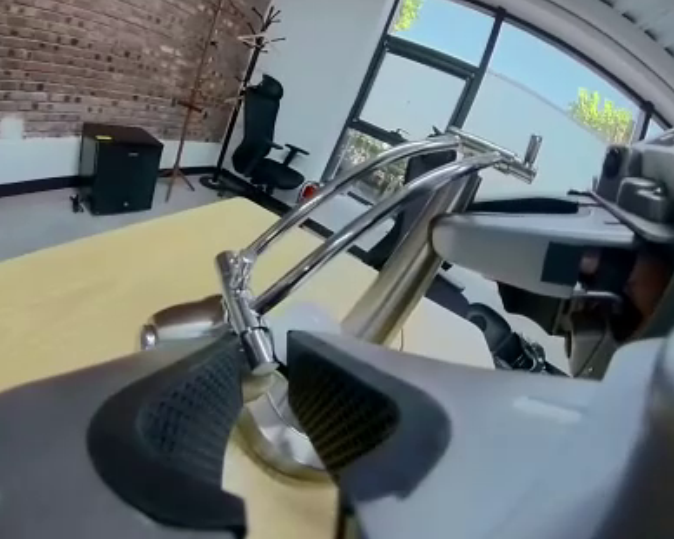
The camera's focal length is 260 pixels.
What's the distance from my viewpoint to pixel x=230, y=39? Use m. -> 1.616 m.
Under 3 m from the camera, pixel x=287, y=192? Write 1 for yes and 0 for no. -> 1
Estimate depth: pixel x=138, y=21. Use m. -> 0.856 m.
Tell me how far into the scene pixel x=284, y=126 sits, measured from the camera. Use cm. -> 222.1 cm.
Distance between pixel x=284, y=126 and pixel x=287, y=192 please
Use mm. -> 654 mm.
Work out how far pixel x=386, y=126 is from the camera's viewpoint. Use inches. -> 89.9 in.
